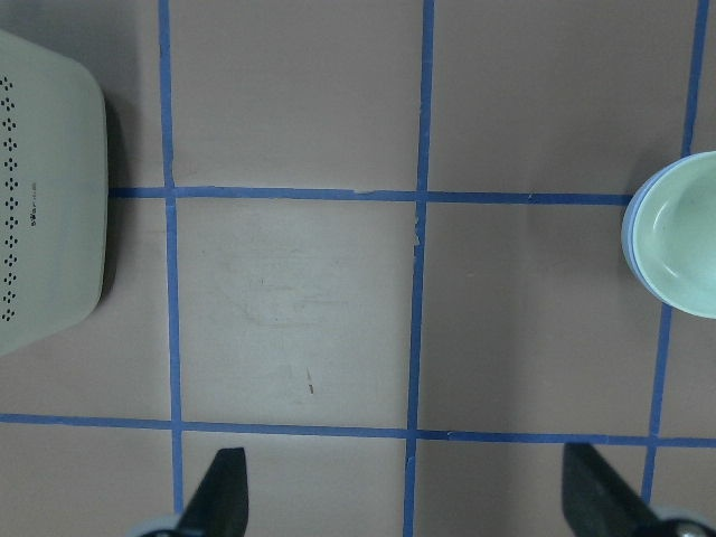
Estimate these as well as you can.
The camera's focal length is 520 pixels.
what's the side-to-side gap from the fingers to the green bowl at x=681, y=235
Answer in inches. 11.3 in to the right
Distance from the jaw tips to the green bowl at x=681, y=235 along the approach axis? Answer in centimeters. 32.6 cm
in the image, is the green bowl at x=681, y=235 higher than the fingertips yes
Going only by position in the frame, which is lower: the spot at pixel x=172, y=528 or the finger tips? the spot at pixel x=172, y=528
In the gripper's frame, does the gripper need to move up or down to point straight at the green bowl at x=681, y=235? up
